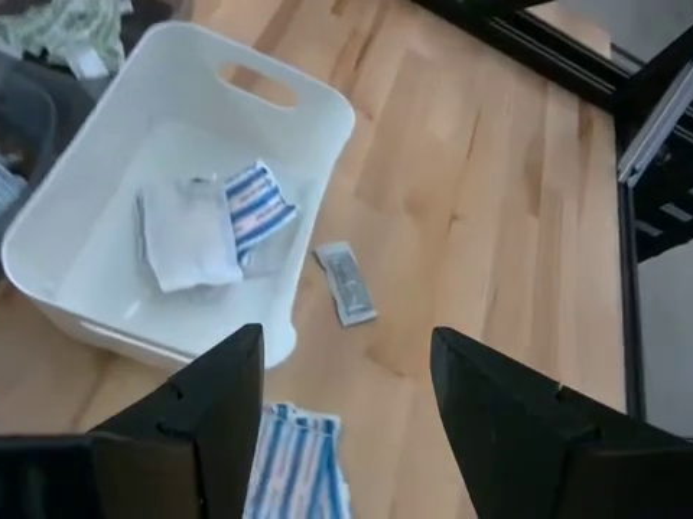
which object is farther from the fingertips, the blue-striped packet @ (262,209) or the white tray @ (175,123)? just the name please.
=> The white tray
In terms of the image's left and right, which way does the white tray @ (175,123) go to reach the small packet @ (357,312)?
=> Right
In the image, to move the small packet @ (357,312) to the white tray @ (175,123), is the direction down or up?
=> Up
